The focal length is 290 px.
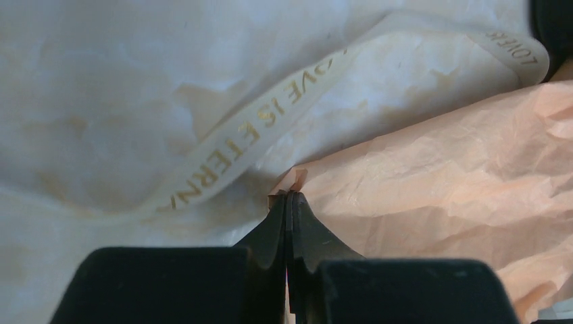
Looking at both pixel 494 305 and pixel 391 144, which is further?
pixel 391 144

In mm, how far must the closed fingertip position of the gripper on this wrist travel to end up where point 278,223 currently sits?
48

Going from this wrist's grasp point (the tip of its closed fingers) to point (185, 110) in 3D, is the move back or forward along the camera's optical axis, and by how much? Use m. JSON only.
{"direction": "back", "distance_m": 0.029}

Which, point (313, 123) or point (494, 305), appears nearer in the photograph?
point (494, 305)

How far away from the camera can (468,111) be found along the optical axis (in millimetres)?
186

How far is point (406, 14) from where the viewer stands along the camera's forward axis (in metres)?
0.163

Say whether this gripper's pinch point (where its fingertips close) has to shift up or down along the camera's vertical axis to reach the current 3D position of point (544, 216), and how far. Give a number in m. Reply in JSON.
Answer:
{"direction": "down", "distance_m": 0.023}

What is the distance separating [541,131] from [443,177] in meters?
0.085

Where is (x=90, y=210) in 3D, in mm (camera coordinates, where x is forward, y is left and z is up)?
(113, 78, -19)

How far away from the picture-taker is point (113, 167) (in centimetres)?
11.3

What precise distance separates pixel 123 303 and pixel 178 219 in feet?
0.346

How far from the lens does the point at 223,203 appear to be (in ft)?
0.453

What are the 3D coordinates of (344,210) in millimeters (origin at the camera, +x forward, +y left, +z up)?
(168, -30, -28)

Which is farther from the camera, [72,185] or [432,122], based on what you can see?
[432,122]

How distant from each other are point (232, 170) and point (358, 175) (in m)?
0.071

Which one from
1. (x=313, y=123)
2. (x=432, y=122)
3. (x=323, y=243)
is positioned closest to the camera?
(x=323, y=243)

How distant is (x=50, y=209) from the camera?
106 mm

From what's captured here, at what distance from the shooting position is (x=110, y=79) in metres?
0.106

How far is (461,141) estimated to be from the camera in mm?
184

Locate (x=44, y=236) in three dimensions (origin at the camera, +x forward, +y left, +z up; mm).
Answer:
(108, 92, -28)

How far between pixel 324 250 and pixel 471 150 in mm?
156

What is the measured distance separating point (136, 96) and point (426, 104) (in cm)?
16.5

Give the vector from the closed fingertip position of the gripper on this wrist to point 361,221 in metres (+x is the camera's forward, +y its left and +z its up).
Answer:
(0.026, -0.042, -0.016)

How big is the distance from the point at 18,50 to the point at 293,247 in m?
0.107

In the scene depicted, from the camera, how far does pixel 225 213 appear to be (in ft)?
0.459

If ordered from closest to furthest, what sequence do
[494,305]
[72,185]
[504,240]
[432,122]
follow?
[494,305], [72,185], [432,122], [504,240]

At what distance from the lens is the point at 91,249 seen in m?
0.116
